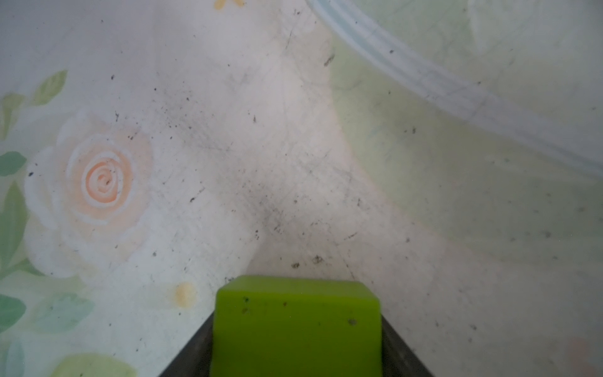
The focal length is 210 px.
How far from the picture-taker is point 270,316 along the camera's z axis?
3.00 inches

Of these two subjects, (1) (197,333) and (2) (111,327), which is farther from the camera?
(2) (111,327)

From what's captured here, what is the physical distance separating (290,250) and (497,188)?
0.342 feet

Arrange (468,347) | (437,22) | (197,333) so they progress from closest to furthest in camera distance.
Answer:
(197,333) → (468,347) → (437,22)

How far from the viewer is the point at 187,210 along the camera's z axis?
0.119 metres

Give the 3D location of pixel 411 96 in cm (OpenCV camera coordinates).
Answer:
(6.1, -5.1, 11.2)

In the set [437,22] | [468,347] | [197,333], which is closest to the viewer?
[197,333]

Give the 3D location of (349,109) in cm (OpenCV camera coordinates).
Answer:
(2.9, -4.6, 11.5)

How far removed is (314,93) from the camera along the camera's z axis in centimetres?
11.8

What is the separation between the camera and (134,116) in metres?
0.132

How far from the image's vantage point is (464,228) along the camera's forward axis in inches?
3.96

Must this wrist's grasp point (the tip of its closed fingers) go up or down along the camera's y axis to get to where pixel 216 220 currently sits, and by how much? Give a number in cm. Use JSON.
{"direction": "up", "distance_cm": 4.0}

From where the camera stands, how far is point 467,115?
107 mm

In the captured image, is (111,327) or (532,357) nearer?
(532,357)

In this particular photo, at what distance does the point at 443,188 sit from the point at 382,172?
1.15 inches

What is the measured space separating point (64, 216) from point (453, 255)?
219 millimetres

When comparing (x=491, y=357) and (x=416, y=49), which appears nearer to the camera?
(x=491, y=357)

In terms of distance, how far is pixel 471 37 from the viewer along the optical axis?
0.111 meters

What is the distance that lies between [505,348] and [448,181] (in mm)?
72

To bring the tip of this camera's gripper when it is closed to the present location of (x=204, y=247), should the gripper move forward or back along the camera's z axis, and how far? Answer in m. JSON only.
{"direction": "forward", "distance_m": 0.021}

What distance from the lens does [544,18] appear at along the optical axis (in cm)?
10.8

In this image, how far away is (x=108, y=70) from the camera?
13.8cm

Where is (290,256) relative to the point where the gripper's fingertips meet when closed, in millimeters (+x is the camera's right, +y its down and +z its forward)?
(-2, -23, 15)

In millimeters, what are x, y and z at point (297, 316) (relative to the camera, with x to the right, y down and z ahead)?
(0, 39, 76)

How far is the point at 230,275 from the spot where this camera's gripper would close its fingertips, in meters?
0.040

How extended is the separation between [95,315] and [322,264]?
0.131 metres

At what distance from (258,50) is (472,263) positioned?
0.156 metres
